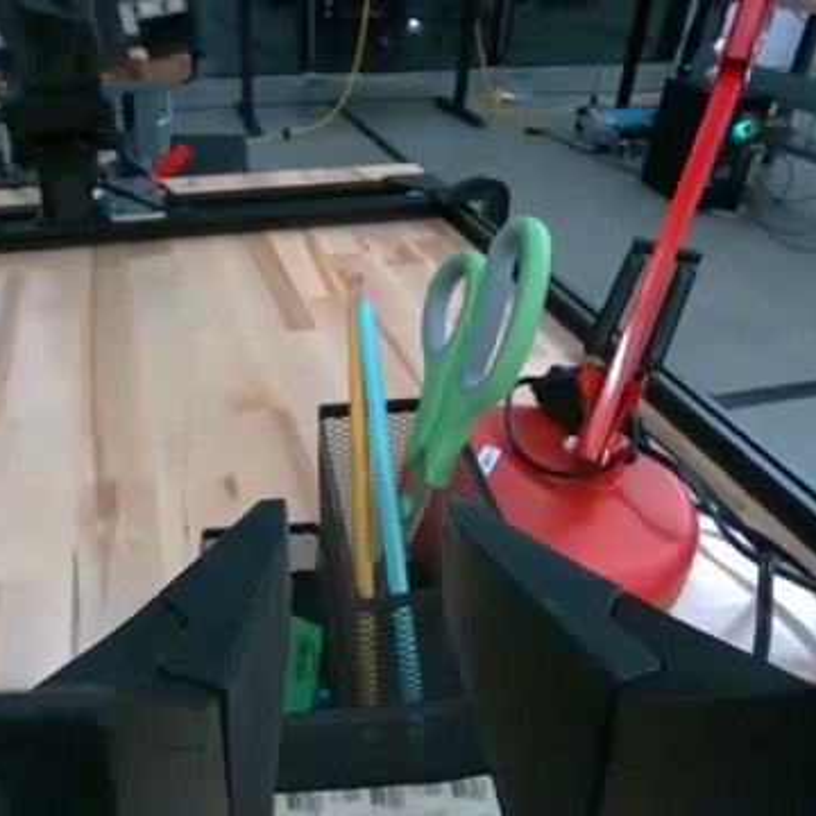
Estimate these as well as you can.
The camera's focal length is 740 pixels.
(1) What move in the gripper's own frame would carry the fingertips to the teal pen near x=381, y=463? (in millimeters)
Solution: Right 15 millimeters, then down 63 millimeters, then forward 157 millimeters.
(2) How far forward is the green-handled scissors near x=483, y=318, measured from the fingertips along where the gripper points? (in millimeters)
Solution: 169 millimeters.
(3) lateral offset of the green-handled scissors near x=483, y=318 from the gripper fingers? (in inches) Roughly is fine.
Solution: Right 2 inches.
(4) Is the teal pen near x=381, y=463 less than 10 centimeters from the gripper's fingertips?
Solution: No.
